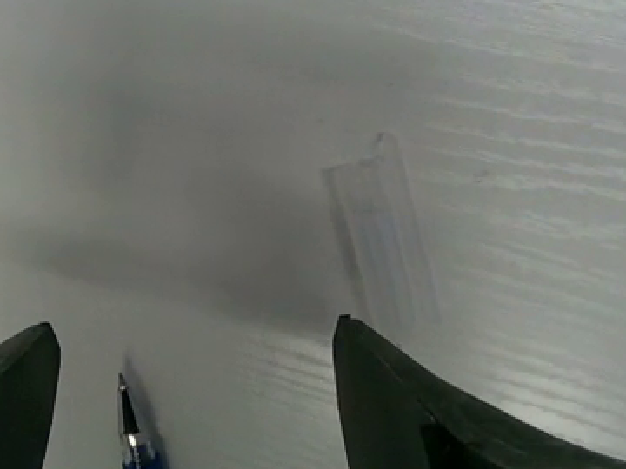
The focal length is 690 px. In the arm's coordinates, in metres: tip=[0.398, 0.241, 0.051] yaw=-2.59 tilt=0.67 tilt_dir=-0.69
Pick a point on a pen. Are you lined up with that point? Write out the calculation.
Pen: at (143, 468)
Going straight down, the gripper lands at: (217, 308)
Error right in the picture: about -0.020 m
Error up in the picture: about -0.045 m
Picture right, in the arm's axes = (cos(yaw), sin(yaw)) = (cos(-2.59), sin(-2.59)) = (-0.852, -0.524)
Picture up, in the arm's axes = (-sin(yaw), cos(yaw)) = (0.524, -0.852)
Move = error right * picture right + error up * picture up = -0.020 * (-0.852, -0.524) + (-0.045) * (0.524, -0.852) = (-0.007, 0.049) m
New position = tip + move = (0.398, 0.241) + (-0.007, 0.049) = (0.391, 0.290) m
Distance to move = sqrt((-0.007)^2 + 0.049^2) = 0.049 m
Lined up (within 0.02 m)? 0.049 >= 0.02, so no
